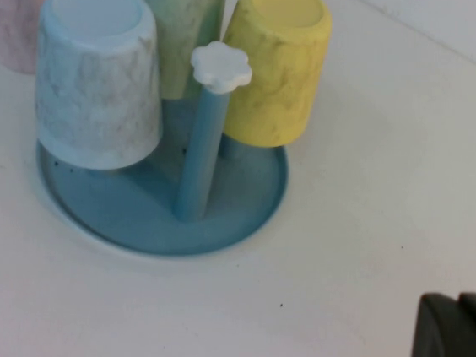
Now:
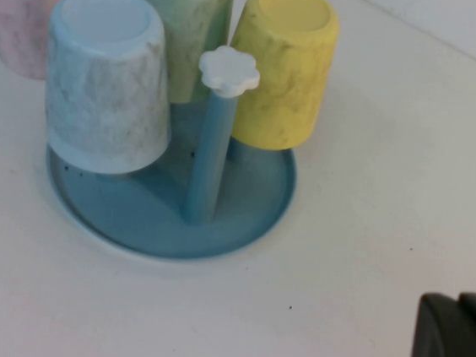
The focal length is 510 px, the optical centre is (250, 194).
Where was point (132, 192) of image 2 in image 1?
[122, 189]
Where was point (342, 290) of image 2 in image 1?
[333, 288]
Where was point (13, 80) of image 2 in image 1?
[3, 75]
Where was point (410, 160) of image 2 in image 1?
[402, 159]
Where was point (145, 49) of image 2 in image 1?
[136, 44]
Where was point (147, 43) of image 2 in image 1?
[138, 38]
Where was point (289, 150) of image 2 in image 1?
[282, 148]
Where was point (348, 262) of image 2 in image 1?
[339, 259]
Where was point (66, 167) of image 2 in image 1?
[56, 163]
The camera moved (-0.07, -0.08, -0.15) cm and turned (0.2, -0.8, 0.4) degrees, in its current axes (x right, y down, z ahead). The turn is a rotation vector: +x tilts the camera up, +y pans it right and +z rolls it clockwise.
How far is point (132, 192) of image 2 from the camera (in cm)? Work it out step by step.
Same point in image 1: (122, 189)
Lens distortion: small
Corrected for the turn = (122, 189) rotated by (-0.2, 0.8, -0.4) degrees = (130, 192)
Disparity in x = 130 - 132 = -2 px, too small to triangulate
Depth by eye ~ 37.8 cm
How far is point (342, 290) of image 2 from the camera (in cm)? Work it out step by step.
Same point in image 1: (333, 288)
Lens distortion: small
Corrected for the turn = (333, 288) rotated by (-0.2, 0.8, -0.4) degrees = (341, 289)
Disparity in x = 341 - 342 = -1 px, too small to triangulate
Depth by eye ~ 37.2 cm
